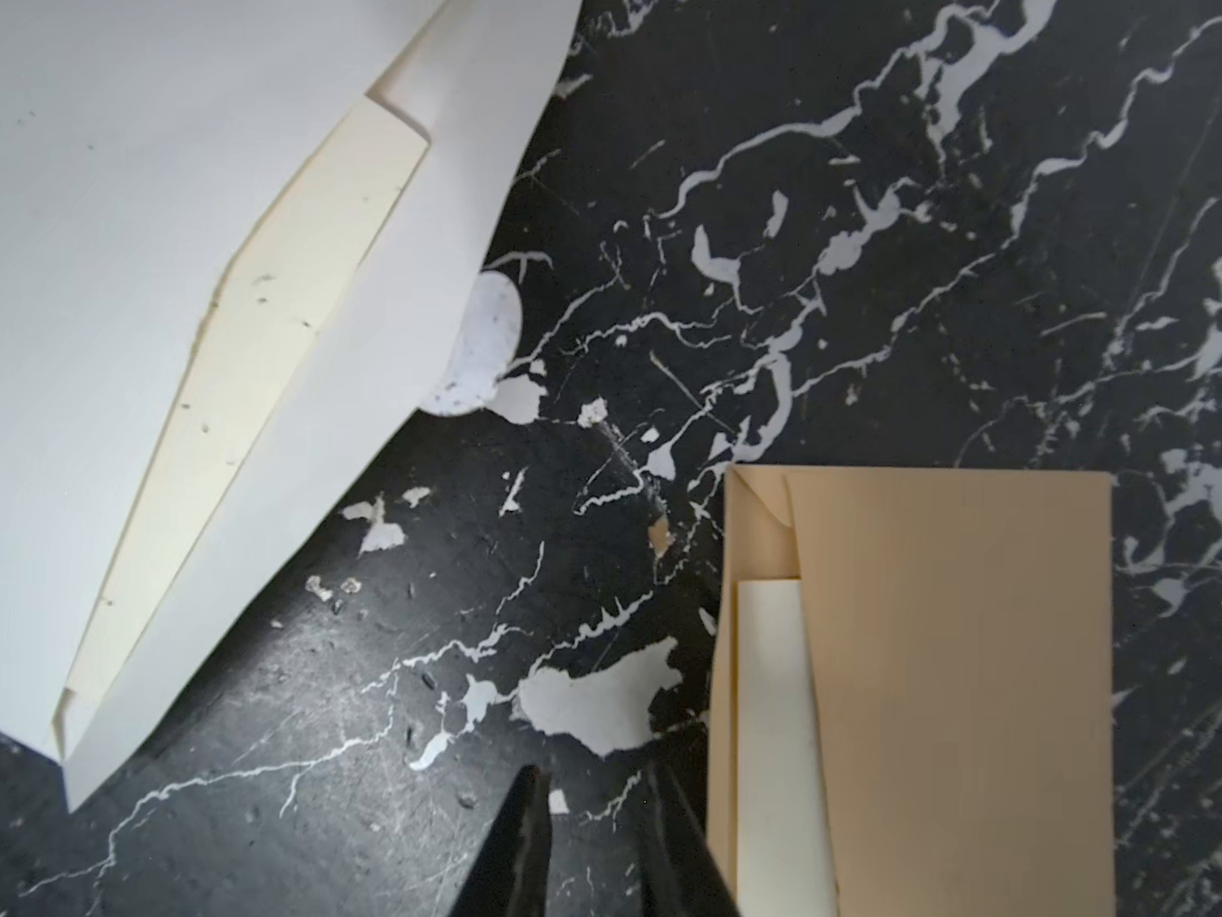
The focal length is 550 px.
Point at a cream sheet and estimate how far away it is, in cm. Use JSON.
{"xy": [779, 747], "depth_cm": 13.3}
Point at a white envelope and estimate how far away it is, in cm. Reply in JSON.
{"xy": [51, 325], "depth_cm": 11.6}
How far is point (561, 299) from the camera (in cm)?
13.5
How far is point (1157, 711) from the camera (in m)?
0.152
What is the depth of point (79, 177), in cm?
11.6
